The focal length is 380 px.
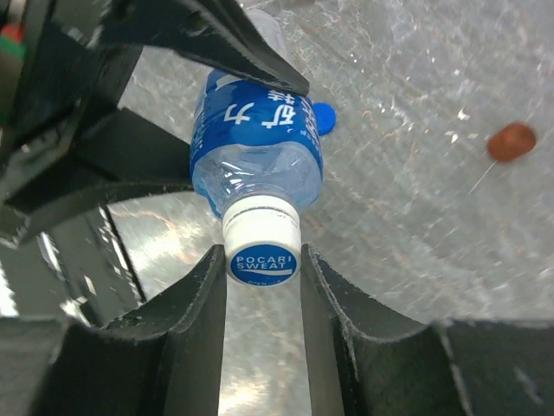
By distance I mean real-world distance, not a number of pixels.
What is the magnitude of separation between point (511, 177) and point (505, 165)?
1.1 centimetres

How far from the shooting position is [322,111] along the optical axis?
36.1cm

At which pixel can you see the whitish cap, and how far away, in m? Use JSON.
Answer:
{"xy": [262, 227], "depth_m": 0.134}

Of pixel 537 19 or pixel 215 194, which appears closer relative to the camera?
pixel 215 194

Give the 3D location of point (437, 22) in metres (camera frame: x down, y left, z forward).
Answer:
(-0.190, -0.165, 0.385)

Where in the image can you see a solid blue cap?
[325, 117]

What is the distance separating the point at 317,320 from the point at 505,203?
1.041 feet

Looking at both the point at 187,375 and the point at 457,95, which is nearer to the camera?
the point at 187,375

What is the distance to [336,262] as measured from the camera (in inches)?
13.55

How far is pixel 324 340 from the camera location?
0.088 m

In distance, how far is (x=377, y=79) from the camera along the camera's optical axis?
1.236 feet

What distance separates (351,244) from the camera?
0.346 metres

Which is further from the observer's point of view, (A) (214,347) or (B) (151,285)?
(B) (151,285)

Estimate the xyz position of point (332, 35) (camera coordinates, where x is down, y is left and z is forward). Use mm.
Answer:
(-179, -58, 389)

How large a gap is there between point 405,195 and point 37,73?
31.3cm

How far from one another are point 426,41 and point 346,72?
87mm

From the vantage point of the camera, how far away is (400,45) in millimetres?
383

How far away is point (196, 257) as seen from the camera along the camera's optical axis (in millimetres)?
353

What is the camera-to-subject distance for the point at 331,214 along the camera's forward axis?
0.353m
